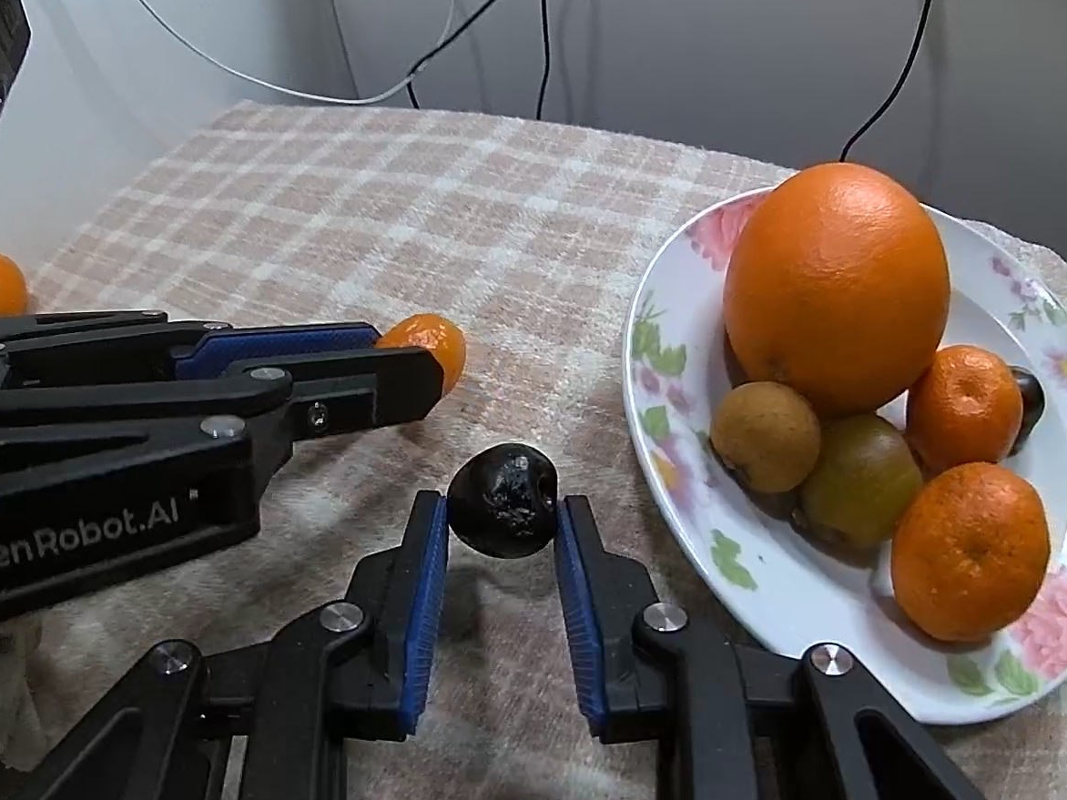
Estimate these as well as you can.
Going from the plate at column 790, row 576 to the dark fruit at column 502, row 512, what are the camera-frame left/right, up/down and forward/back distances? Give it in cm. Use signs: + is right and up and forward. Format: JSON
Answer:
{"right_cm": -6.3, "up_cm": 1.5, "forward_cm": 1.0}
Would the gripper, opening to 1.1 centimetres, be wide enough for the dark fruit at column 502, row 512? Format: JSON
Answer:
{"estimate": false}
